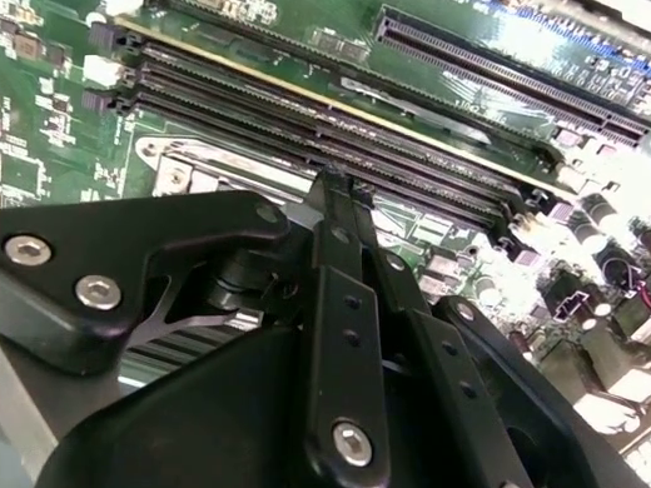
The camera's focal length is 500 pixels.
distance camera the spot at (366, 43)
Tell me briefly.
Its depth is about 15.1 cm.
Say the depth of the spot at (212, 56). Tell me briefly.
The spot at (212, 56) sits about 12.2 cm away.
Which is nearest the camera out of the spot at (56, 217) and the spot at (555, 367)? Tell me briefly.
The spot at (56, 217) is in front.
